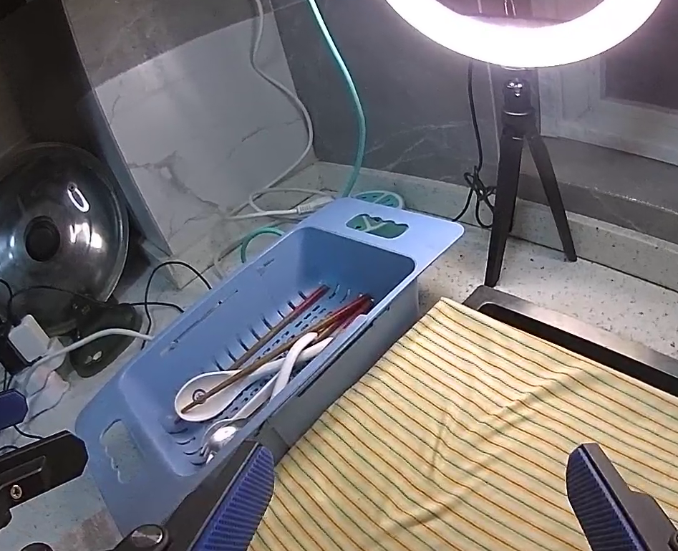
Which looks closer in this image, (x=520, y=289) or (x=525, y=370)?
(x=525, y=370)

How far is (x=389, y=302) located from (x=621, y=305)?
0.775 ft

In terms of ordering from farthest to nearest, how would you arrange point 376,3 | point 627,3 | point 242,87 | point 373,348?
point 242,87 → point 376,3 → point 373,348 → point 627,3

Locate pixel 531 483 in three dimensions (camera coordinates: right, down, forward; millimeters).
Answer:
(118, 130, 236)

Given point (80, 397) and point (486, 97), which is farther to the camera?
point (80, 397)

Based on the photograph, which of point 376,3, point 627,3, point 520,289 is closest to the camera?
point 627,3

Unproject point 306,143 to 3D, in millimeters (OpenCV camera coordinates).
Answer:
(-59, -220, 721)

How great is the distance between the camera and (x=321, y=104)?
2.136ft

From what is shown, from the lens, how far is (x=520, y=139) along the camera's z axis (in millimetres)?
362

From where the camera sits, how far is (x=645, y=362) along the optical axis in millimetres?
308

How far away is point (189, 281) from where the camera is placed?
636 millimetres

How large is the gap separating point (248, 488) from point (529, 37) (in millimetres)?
348

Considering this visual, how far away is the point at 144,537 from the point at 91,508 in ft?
1.289

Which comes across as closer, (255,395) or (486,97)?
(255,395)

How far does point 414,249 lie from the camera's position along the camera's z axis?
38.9 centimetres

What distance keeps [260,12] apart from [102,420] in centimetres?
57.7

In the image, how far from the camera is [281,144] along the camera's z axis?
69.2 cm

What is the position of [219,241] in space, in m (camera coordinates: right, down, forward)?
(-0.184, -0.055, 0.661)

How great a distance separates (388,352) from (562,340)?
0.159 metres

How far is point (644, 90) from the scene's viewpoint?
39.4 centimetres

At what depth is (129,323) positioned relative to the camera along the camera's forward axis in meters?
0.586

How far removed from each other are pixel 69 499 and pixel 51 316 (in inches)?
13.52

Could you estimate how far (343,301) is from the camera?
1.574 feet
